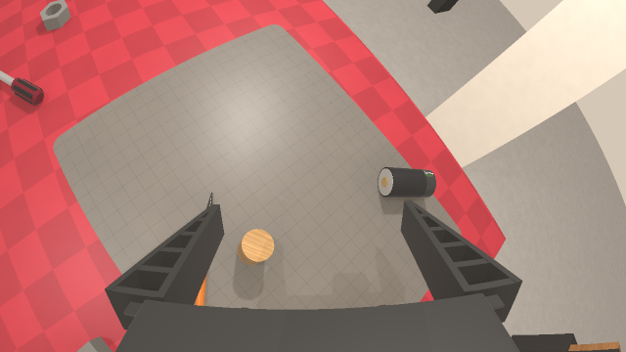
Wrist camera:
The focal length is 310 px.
- From the viewpoint of this shot, is the battery at pixel (406, 183) under 50 cm away? Yes or no?
- yes
- Estimate the camera's range to the cylinder at pixel (255, 246). I need it in centimeters. Tell me briefly.
- Around 23.6 cm.
- Does the gap between the lens and the nut at pixel (58, 18) exceed 63 cm? Yes or no?
- no
